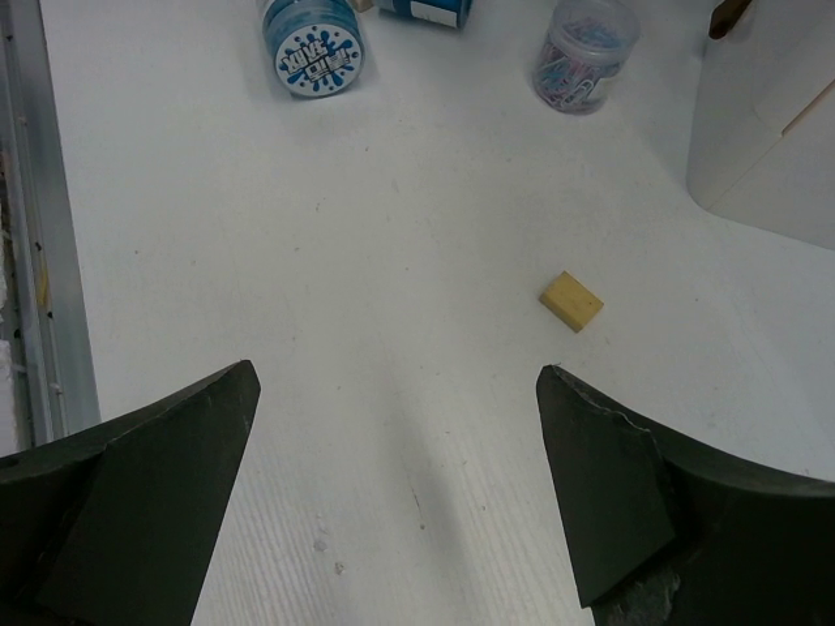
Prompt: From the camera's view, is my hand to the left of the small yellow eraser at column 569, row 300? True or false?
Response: True.

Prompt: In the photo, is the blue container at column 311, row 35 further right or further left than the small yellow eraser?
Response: Left.

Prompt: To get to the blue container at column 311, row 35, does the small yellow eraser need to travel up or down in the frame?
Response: Up.

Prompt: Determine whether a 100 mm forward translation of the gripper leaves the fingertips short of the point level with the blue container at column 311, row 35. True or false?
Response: True.

